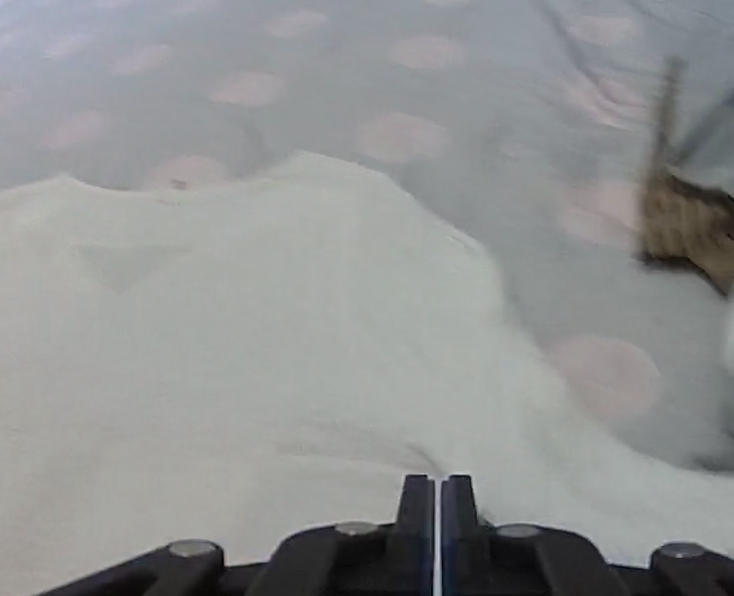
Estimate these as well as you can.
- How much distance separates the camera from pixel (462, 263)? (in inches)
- The camera is 17.9 in from pixel (462, 263).
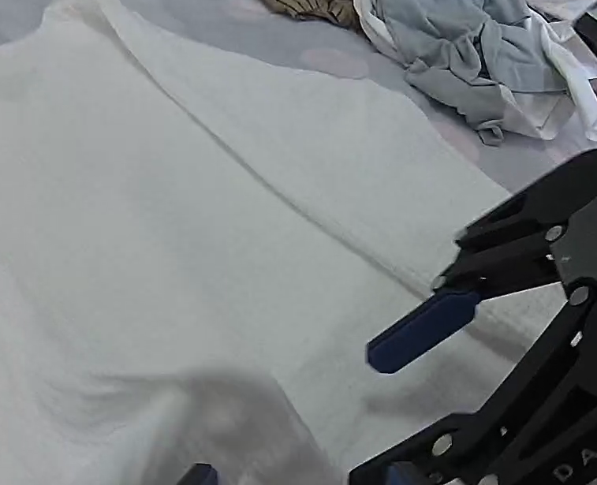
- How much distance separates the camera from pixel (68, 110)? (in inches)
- The camera is 15.7 in from pixel (68, 110).
